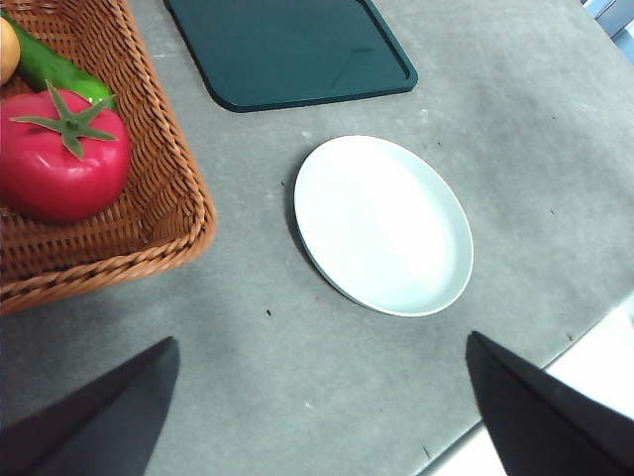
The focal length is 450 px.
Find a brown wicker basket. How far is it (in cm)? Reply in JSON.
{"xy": [173, 212], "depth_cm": 30.1}
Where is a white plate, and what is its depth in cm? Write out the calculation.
Location: (385, 223)
Opposite edges: (309, 154), (455, 300)
Span in pixels = √((455 - 309)² + (300 - 154)²) = 206 px
Actual span ≈ 18.7 cm
Depth = focal length · actual span / span in pixels = 450 · 18.7 / 206 = 40.8 cm
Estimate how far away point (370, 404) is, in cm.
34.5
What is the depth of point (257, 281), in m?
0.352
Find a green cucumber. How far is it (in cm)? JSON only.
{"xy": [54, 69], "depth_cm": 32.1}
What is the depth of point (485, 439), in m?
0.372
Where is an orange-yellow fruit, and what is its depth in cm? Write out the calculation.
Location: (8, 51)
Opposite edges: (10, 24), (10, 78)
Span in pixels = 78 - 24 = 54 px
Actual span ≈ 3.6 cm
Depth = focal length · actual span / span in pixels = 450 · 3.6 / 54 = 30.0 cm
